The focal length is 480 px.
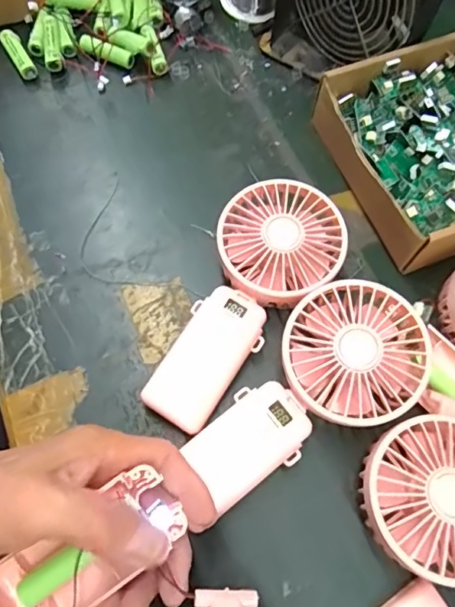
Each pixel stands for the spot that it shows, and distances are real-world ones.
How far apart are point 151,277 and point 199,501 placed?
0.166 meters

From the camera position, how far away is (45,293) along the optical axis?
0.353m

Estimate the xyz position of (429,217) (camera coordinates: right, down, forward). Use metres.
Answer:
(0.146, -0.062, 0.347)

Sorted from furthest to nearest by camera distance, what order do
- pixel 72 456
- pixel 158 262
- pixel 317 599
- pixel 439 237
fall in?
1. pixel 158 262
2. pixel 439 237
3. pixel 317 599
4. pixel 72 456

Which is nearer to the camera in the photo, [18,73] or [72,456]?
[72,456]

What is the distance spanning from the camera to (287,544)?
295mm

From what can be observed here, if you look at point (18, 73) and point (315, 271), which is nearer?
point (315, 271)

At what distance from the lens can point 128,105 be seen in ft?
1.370

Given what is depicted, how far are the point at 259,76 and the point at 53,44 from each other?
18.3cm

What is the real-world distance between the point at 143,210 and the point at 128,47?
0.529 ft

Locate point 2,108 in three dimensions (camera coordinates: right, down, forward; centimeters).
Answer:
(-19.5, -16.9, 41.7)

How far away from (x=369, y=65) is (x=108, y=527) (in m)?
0.371

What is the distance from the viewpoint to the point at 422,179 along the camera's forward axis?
0.352m

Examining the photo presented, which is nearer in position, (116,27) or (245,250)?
(245,250)

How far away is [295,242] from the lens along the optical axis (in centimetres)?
32.7

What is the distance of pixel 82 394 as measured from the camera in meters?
0.328

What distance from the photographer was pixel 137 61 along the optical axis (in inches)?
17.06

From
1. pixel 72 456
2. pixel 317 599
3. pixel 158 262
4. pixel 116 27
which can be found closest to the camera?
pixel 72 456

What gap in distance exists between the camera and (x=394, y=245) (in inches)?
14.03

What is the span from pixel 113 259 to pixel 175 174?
0.089 meters

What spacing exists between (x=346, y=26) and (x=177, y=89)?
15.6 centimetres

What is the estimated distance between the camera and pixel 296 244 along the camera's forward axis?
327mm

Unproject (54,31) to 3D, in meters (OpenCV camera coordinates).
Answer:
(-0.151, -0.238, 0.418)
